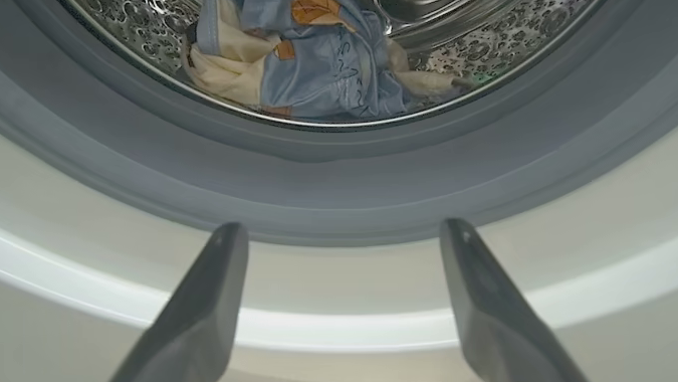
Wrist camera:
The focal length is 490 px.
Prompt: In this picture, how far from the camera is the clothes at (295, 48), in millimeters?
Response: Somewhere near 265 millimeters.

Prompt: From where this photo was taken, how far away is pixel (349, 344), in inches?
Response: Depth: 10.8 inches.

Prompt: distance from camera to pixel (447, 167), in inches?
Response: Roughly 8.9 inches.

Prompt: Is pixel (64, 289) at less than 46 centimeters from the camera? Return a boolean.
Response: True

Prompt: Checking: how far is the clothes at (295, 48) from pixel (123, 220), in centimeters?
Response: That's roughly 12.7 centimeters.

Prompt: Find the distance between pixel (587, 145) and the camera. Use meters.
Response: Depth: 0.190 meters.

